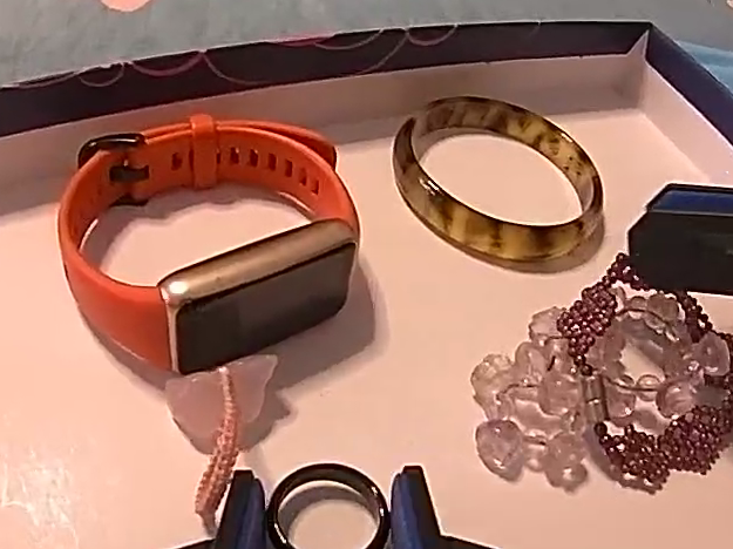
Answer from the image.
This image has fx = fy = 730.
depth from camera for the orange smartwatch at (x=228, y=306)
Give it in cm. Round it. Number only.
14
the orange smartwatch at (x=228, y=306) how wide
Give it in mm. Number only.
63
